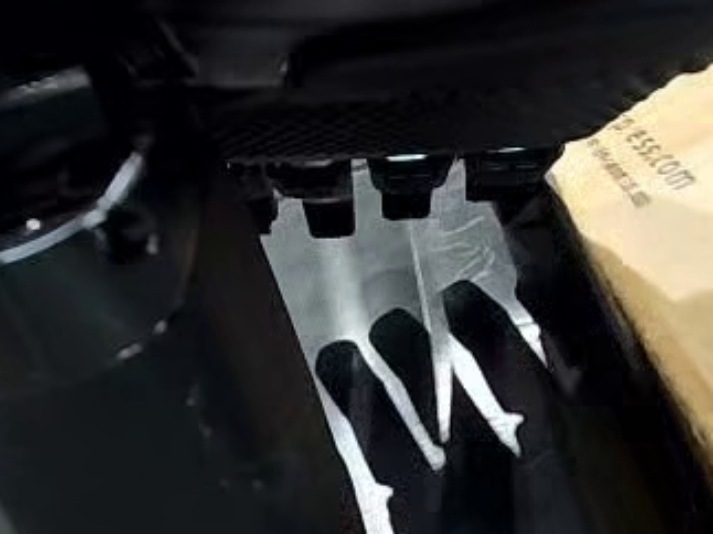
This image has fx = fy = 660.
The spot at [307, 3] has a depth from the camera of 0.054 metres.
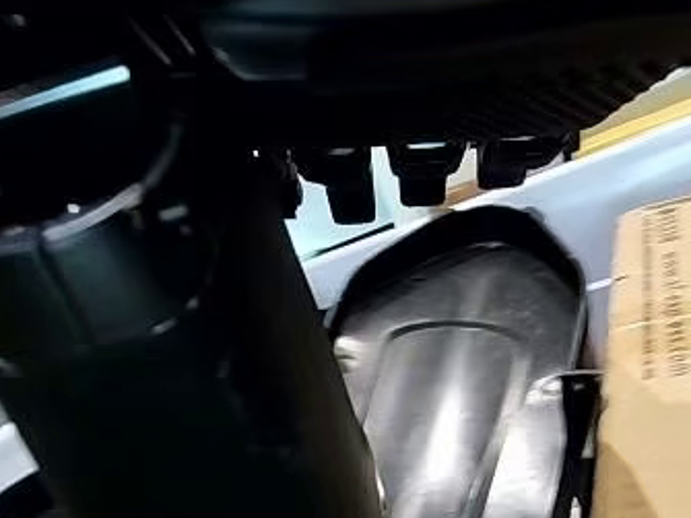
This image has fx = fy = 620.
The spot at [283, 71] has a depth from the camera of 0.058 metres.
